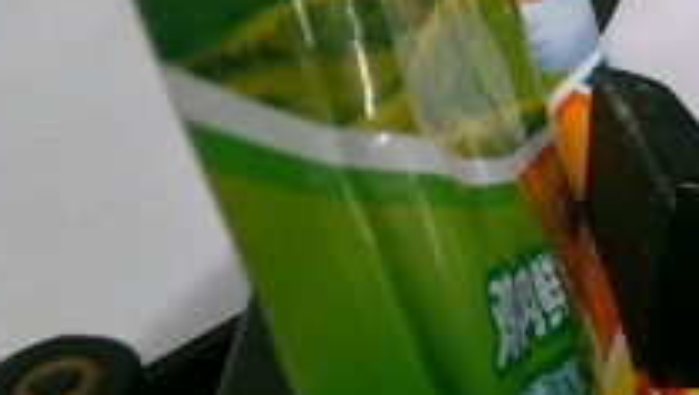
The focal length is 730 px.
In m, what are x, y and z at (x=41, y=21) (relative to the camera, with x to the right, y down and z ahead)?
(-0.094, -0.055, 0.233)

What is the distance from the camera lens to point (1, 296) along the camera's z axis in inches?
8.37

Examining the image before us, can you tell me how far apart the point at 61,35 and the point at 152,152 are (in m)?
0.046

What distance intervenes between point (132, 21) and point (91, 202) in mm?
61

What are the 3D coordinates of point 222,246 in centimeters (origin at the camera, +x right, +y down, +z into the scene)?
(-3.8, 1.4, 23.2)

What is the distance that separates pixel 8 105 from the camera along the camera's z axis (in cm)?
22.5

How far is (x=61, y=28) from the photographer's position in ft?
0.767

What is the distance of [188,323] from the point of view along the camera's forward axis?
0.733 feet

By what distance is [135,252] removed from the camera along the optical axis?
0.736 feet

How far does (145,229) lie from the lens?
0.226 m

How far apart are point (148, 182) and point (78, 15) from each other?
2.30 inches

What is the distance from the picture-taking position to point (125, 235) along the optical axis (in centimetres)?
22.4

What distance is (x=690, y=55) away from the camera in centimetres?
30.3
